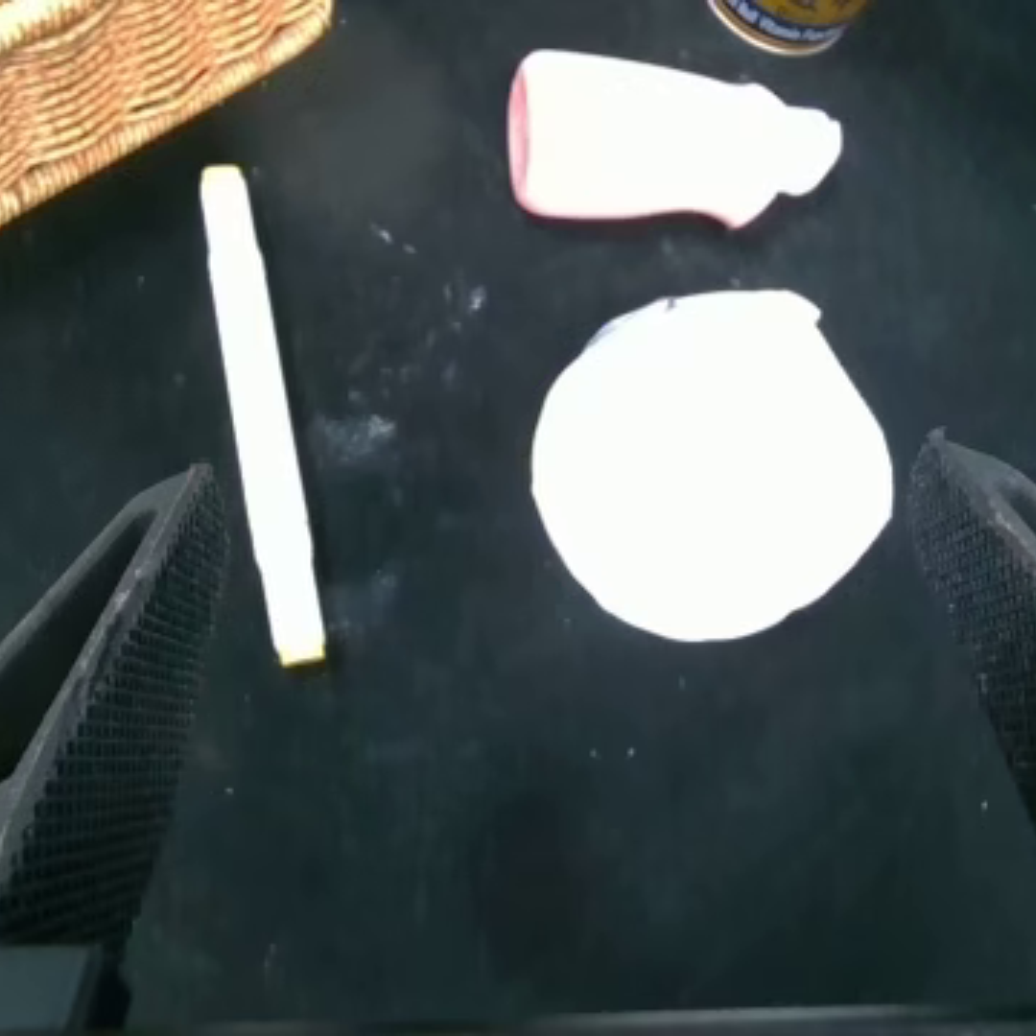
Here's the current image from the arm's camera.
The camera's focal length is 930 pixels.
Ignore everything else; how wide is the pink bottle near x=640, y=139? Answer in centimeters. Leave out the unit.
4.9

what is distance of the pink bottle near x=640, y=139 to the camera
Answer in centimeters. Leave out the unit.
30.1

